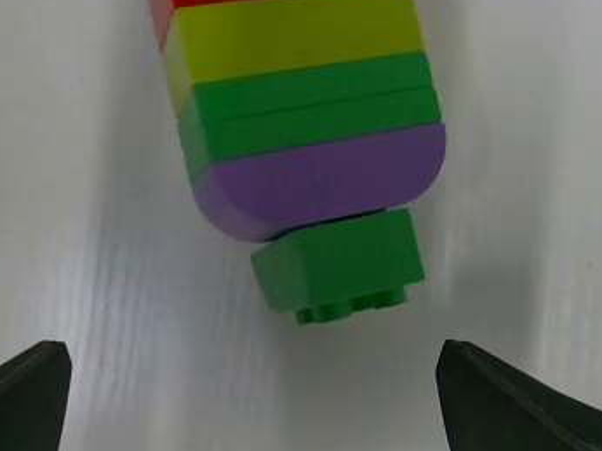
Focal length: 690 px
**Would the green brick seen at x=329, y=270 need to move right to be level horizontally with the gripper, the gripper staying put? (yes/no)**
No

**The green brick seen at x=329, y=270 is the destination. Which way should the yellow-green brick seen at x=221, y=40 be pushed: left or right?**
Right

**The yellow-green brick seen at x=221, y=40 is the goal: which vertical direction on screen gets the purple brick seen at x=256, y=197 there?**
Up

**Ignoring horizontal offset, is the green brick seen at x=329, y=270 down or up from the purple brick seen at x=256, y=197 in the frame?**
Down

**Would the gripper's fingertips be short of the purple brick seen at x=256, y=197 after a 0.8 in push forward? (yes/no)**
Yes

